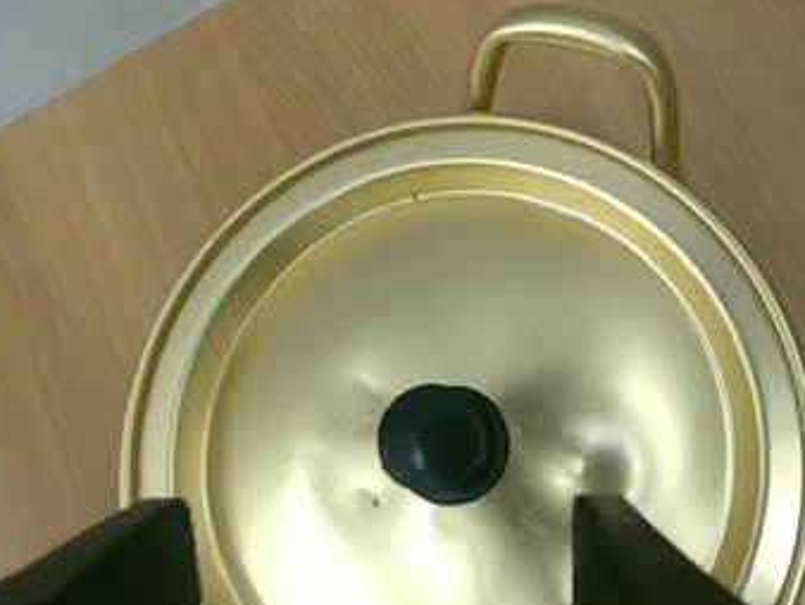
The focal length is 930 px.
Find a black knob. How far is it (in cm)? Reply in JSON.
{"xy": [444, 439], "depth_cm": 19.4}
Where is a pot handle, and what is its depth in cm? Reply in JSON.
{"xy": [553, 25], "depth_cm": 21.3}
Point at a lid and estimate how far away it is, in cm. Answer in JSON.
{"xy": [475, 322], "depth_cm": 22.9}
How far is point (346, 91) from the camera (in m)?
0.325
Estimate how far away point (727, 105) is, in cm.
29.9
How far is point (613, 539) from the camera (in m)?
0.101
